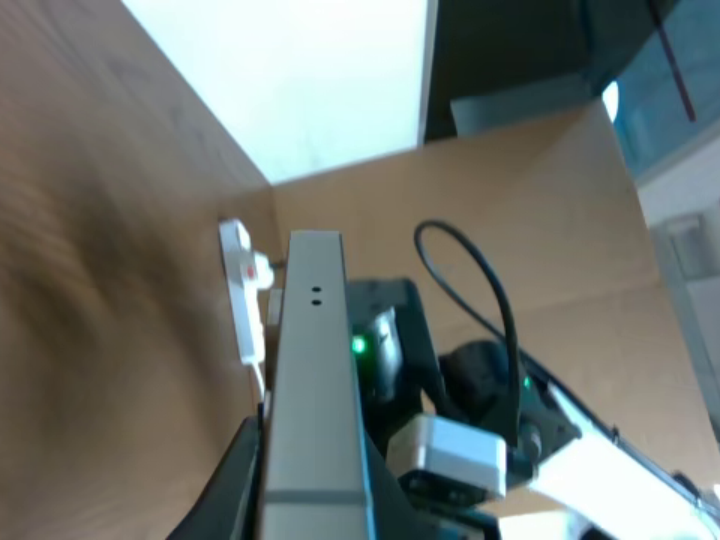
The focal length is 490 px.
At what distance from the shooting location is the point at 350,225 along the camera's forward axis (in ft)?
3.681

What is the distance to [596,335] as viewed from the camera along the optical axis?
1.024m

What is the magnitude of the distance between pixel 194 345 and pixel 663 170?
7.190 feet

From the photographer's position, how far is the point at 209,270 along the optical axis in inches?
24.90

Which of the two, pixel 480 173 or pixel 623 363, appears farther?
pixel 480 173

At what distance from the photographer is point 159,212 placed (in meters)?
0.517

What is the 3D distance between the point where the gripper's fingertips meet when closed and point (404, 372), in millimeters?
211

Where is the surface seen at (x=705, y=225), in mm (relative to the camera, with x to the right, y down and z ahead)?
(2032, -262, 3044)

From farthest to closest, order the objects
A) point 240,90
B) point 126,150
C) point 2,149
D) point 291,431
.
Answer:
point 240,90
point 126,150
point 2,149
point 291,431

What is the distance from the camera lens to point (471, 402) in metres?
0.304

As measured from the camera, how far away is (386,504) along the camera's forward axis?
77 millimetres

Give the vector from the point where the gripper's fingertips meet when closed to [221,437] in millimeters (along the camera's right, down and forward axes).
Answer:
(-153, 161, 461)

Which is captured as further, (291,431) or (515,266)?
(515,266)

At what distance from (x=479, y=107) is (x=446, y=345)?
0.513 metres

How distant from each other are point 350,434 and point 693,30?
3.617m

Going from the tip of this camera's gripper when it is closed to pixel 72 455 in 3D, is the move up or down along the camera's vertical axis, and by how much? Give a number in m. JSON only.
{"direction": "down", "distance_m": 0.088}

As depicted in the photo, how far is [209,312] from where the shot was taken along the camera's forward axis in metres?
0.599

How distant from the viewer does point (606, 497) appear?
0.338 meters

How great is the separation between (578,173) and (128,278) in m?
0.968

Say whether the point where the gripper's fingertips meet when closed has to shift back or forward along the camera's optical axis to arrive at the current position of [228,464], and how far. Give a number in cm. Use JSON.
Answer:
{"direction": "back", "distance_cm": 2.5}

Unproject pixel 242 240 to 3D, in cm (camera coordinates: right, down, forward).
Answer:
(-17.5, -4.3, 70.7)

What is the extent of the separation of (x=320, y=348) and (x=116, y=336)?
0.350 meters

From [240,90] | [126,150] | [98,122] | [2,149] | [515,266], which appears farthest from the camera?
[515,266]

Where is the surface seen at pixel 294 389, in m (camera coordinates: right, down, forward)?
(-0.011, 0.020, 0.083)

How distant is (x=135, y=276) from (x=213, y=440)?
0.214 metres

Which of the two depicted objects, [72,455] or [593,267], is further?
[593,267]

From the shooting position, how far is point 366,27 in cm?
69.2
